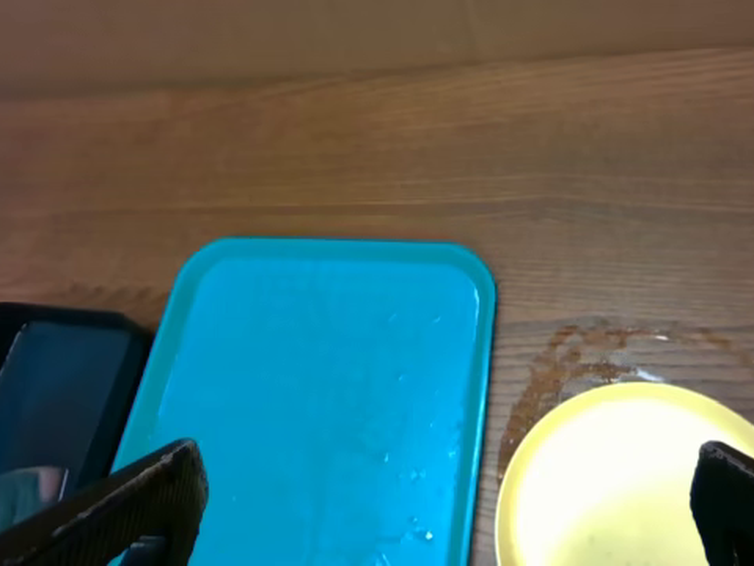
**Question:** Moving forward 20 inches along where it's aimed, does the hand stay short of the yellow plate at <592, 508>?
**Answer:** no

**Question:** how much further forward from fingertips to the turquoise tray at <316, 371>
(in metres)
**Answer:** 0.281 metres forward.

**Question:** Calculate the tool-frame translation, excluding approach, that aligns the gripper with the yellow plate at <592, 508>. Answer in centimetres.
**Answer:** The in-plane displacement from the gripper axis to the yellow plate at <592, 508> amounts to 9.4 centimetres to the right and 20.0 centimetres down.

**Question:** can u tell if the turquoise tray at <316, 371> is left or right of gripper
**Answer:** Going by the photo, left.

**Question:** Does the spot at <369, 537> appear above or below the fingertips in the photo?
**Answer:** The spot at <369, 537> appears below the fingertips in the photo.

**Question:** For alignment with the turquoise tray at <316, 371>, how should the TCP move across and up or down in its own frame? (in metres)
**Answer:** You'd move 0.110 metres to the left and 0.173 metres down.

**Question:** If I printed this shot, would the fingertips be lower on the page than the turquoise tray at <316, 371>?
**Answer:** Yes.

